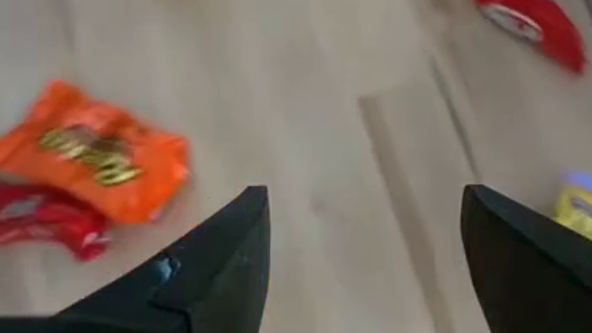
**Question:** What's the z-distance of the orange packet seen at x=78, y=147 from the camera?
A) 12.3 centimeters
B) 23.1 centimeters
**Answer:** B) 23.1 centimeters

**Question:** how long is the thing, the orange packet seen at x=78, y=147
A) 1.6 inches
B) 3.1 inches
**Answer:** B) 3.1 inches

